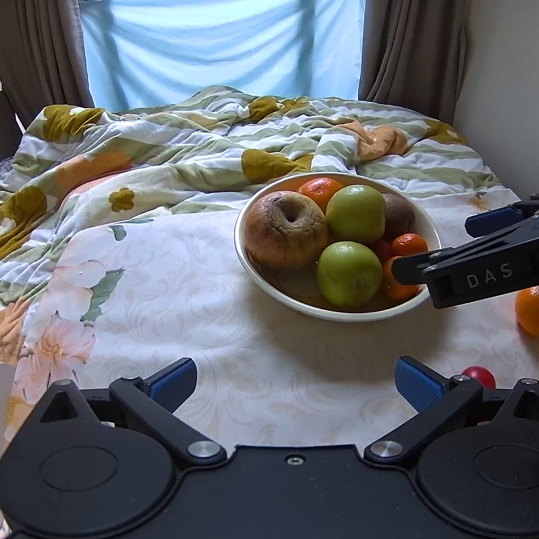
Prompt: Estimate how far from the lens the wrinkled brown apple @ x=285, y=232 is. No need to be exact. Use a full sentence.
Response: The camera is separated from the wrinkled brown apple @ x=285, y=232 by 229 mm.

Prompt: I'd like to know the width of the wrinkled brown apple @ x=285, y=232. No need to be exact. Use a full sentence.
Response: From the image, the width of the wrinkled brown apple @ x=285, y=232 is estimated at 66 mm.

